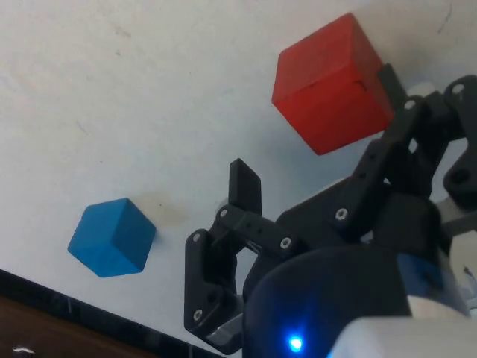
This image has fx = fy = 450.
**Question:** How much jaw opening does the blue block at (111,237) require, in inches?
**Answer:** Something like 2.7 inches.

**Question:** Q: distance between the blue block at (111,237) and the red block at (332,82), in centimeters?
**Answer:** 23.8 centimeters

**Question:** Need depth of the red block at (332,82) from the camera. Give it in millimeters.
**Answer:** Maybe 230 millimeters.

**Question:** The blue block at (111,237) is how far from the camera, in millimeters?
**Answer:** 383 millimeters from the camera.

